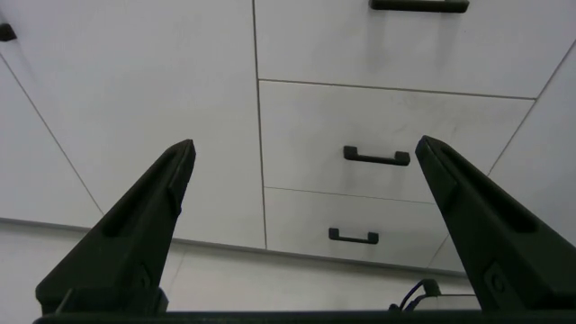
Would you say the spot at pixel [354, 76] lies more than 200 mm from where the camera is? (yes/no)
yes
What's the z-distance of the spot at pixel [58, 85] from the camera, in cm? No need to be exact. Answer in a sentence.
Relative to the camera, the spot at pixel [58, 85] sits at a depth of 45 cm.
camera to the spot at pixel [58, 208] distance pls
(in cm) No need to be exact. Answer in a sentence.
Measured from the camera, the spot at pixel [58, 208] is 67 cm away.
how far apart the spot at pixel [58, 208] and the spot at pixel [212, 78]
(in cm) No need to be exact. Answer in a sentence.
The Euclidean distance from the spot at pixel [58, 208] to the spot at pixel [212, 78] measures 54 cm.
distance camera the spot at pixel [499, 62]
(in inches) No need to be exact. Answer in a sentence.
The depth of the spot at pixel [499, 62] is 14 in.
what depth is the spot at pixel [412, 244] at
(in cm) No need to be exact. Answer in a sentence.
The depth of the spot at pixel [412, 244] is 60 cm.
